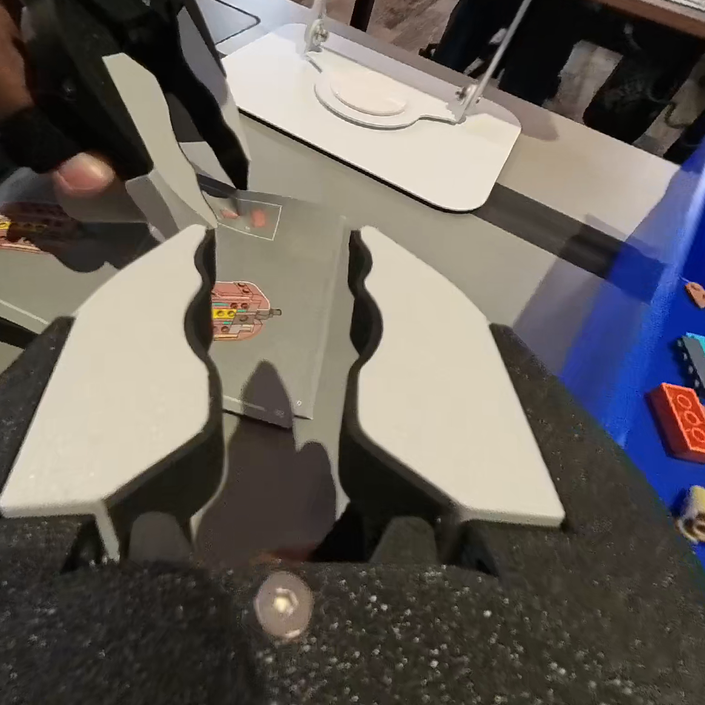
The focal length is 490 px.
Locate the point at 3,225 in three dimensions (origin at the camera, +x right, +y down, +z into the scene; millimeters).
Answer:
(-162, -59, 197)

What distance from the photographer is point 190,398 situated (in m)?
0.08

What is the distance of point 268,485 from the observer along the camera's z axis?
19.7 cm

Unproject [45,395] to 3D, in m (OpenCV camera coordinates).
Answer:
(-0.049, 0.006, 0.073)

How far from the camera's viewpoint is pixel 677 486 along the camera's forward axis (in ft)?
0.82

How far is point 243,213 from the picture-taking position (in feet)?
0.86

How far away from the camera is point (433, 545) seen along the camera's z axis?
6.6cm

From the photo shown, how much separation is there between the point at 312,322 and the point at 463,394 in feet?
0.53

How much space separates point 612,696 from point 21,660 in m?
0.05

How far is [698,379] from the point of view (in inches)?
10.99

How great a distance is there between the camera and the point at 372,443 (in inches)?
2.98

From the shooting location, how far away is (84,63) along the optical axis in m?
0.13

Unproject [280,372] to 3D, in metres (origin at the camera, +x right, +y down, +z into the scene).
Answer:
(-0.035, 0.007, 0.221)

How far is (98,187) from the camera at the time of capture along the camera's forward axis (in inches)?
6.17
